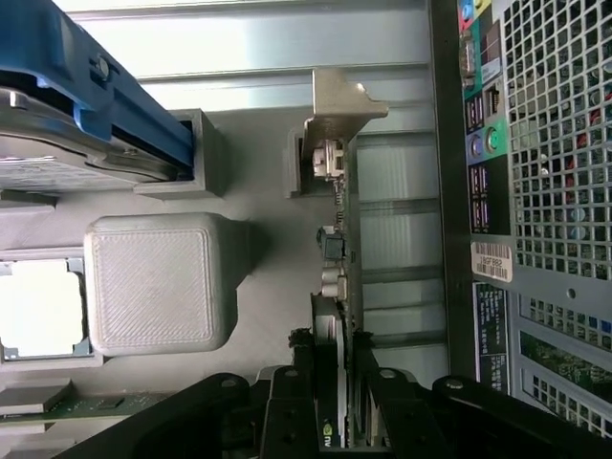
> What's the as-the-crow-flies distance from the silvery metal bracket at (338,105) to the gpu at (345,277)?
7.0 cm
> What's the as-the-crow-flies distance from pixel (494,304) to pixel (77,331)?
22.5 cm
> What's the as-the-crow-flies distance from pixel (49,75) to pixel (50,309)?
16.9 cm
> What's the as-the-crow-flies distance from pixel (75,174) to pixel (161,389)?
13.2 cm
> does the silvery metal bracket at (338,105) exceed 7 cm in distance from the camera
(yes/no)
yes
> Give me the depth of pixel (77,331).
19.6 cm
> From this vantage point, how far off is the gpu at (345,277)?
14.4 cm
